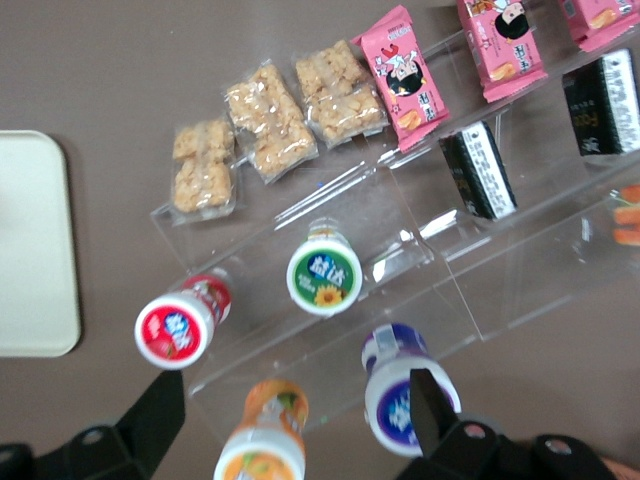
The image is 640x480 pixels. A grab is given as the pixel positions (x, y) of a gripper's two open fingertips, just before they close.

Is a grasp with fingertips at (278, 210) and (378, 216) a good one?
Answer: No

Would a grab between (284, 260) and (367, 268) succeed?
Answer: Yes

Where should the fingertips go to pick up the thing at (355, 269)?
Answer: [[278, 262], [372, 276]]

